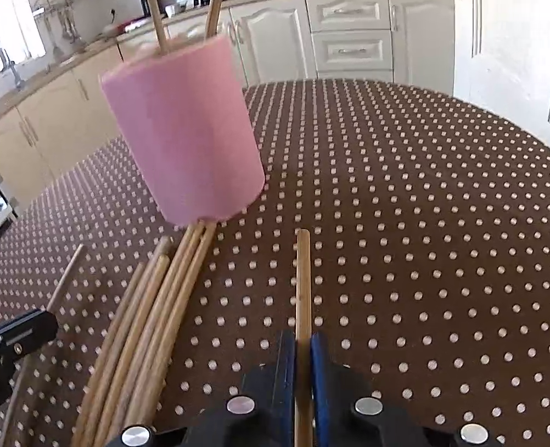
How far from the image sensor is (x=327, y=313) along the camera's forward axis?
147 millimetres

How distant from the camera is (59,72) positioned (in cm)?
137.3

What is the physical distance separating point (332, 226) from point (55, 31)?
2643 mm

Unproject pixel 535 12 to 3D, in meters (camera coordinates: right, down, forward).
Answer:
(0.339, -0.303, 0.289)

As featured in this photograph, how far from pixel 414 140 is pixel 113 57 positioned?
2089 millimetres

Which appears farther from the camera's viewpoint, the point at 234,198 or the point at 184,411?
the point at 234,198

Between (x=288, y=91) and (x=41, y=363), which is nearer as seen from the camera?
(x=41, y=363)

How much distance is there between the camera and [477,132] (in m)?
0.236

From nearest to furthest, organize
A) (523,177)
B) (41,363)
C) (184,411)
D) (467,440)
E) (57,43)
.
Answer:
(467,440) → (184,411) → (41,363) → (523,177) → (57,43)

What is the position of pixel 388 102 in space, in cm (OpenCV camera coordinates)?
(10.7, -11.9, 30.1)

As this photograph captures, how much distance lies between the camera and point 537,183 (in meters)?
0.180

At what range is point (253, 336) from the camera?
0.146 metres

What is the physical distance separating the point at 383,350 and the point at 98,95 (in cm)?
204.2

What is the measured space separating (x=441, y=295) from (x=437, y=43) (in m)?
1.656

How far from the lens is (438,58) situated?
1385mm

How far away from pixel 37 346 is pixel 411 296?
0.197m

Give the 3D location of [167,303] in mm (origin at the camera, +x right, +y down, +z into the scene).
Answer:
(-55, 39, 163)

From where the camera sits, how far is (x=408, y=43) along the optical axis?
4.551 feet

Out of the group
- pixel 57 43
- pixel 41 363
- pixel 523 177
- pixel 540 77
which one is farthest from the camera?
pixel 57 43

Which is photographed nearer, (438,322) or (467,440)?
(467,440)

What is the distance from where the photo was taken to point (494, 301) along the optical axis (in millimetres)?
129

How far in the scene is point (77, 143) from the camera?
5.161ft

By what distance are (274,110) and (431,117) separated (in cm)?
15.2
